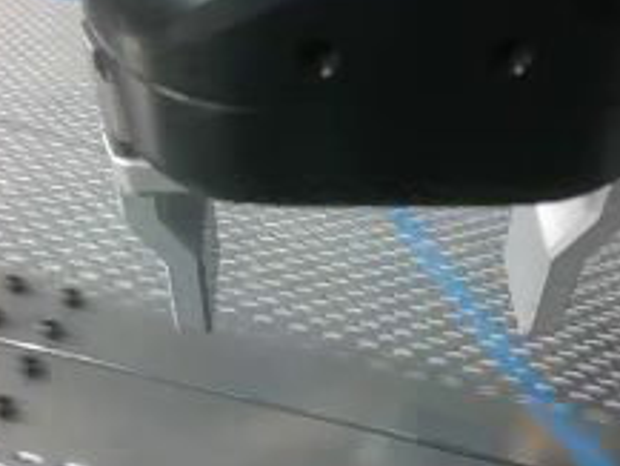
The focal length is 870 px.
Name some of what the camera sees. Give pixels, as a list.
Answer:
- blue cable (492, 335)

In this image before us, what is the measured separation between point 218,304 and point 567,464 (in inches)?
7.91

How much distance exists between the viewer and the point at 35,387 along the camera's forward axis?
1.291 feet

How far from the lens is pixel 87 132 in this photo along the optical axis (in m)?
0.64

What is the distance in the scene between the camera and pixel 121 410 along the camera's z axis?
1.288 feet

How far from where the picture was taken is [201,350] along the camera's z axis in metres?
0.44

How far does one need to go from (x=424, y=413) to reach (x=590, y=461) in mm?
85

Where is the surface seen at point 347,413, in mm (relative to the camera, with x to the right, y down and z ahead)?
(18, 89, 424)

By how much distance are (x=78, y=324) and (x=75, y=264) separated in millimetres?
56

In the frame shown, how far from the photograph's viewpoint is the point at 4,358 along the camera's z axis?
40.5cm

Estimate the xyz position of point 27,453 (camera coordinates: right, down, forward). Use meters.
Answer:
(-0.118, 0.092, 0.358)

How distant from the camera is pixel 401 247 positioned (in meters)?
0.59

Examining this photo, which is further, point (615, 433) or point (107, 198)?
point (107, 198)

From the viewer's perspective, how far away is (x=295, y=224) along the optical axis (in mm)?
585

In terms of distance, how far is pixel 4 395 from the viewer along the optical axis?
14.92 inches

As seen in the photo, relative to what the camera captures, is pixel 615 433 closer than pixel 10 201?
Yes

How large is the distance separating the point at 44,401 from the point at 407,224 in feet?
1.01

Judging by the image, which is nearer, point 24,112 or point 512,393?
point 512,393
